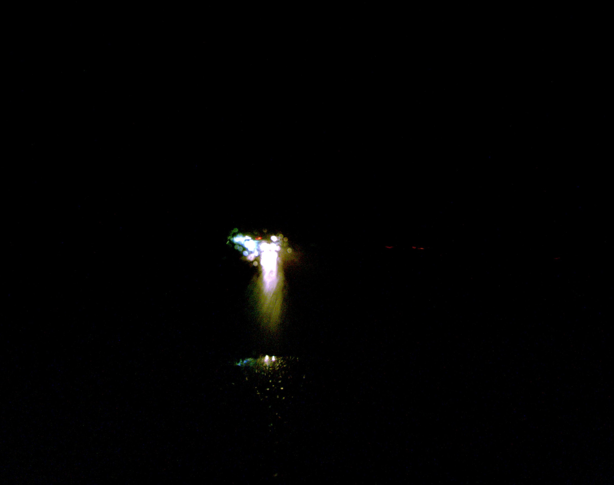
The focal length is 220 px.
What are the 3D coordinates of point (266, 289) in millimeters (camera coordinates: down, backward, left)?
(1639, -8020, 1565)

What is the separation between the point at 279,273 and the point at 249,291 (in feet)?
14.1

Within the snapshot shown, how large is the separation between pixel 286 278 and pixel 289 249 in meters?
25.0

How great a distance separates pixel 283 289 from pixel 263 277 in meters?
3.13

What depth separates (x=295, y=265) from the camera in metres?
15.3

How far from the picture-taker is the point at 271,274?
11.3 meters

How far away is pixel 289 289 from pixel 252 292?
1317 millimetres

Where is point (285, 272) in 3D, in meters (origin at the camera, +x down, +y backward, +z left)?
(1.55, -12.20, 1.30)

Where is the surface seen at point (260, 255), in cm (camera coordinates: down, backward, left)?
(126, -2513, 561)

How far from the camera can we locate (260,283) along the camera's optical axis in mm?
9196

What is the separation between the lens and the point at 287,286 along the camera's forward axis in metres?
8.18

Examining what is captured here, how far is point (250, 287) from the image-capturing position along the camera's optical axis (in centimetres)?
844

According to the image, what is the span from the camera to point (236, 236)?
104 ft

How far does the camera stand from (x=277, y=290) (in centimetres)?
767

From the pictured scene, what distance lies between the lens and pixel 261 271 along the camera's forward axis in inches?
504

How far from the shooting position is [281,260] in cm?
1951
